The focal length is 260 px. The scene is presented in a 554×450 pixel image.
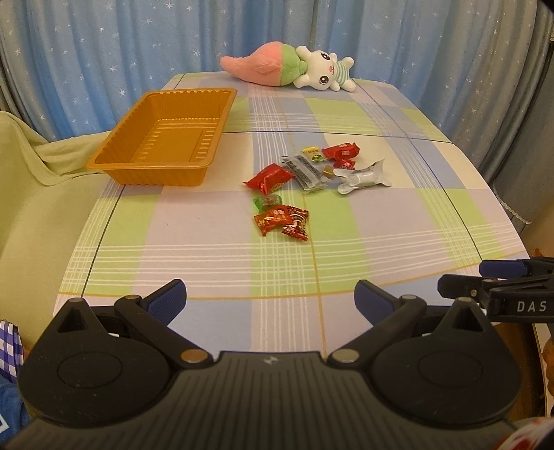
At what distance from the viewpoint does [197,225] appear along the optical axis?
1.132ft

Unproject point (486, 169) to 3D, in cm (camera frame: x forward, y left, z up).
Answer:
(109.2, -126.6, 29.4)

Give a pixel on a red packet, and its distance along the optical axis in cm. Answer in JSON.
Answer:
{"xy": [269, 177], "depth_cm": 37.3}

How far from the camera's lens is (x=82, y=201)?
2.659ft

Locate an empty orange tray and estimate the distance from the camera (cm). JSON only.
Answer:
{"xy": [152, 175], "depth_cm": 36.0}

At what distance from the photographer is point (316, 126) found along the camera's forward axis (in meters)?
0.53

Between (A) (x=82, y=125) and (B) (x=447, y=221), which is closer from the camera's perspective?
(B) (x=447, y=221)

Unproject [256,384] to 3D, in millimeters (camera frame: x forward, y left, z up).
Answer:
(50, 3, -38)

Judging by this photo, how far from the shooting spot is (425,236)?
1.137 feet

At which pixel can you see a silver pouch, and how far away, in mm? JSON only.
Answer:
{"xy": [363, 177], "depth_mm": 397}

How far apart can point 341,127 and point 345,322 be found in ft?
1.40

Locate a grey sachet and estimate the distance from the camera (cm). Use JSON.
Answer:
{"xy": [305, 170], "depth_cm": 39.7}

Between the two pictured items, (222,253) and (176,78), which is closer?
(222,253)

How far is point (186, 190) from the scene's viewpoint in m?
0.39

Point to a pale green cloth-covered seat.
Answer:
[38,194]

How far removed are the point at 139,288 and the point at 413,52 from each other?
1187mm

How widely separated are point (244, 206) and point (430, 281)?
0.939 ft

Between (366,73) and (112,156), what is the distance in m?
0.90

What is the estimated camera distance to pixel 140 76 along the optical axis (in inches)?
31.54

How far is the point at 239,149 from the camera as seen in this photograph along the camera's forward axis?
46.5 centimetres

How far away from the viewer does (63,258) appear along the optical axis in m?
0.64
